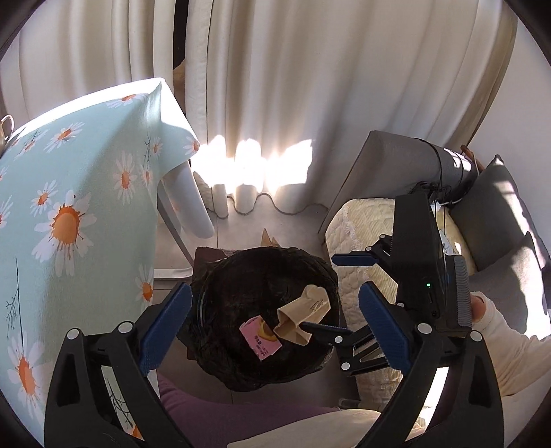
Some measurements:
What distance separates the spot at pixel (263, 97) from the camera (cm)? Answer in JSON. -> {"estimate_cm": 61.0}
Which object lies further away from the lens, the spot at pixel (140, 90) or the spot at pixel (347, 157)? Answer in JSON. -> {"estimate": "spot at pixel (347, 157)"}
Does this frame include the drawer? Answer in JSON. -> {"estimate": false}
